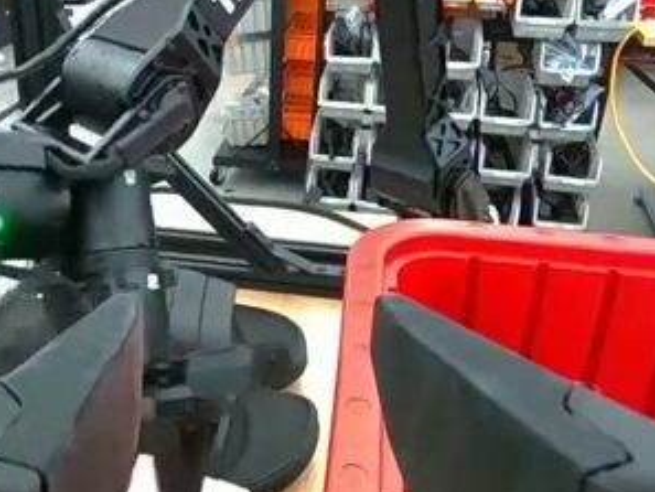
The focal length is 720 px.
<question>I need to know which of the point at (537, 274) and the point at (267, 294) is farther from the camera.</question>
<answer>The point at (267, 294).</answer>
<question>How far is the point at (267, 294) to the point at (201, 60) (centimeters)?</question>
<answer>33.5 cm.</answer>
<question>Which has more distance from the camera: the point at (281, 400) or the point at (537, 329)?</question>
<answer>The point at (281, 400).</answer>
<question>Which sits closer to the camera, the point at (618, 14) or the point at (428, 107), in this frame?</question>
<answer>The point at (428, 107).</answer>
<question>Where along the depth axis is the point at (201, 60), counting from the camera (centimeters)?</question>
<answer>37.3 cm.</answer>
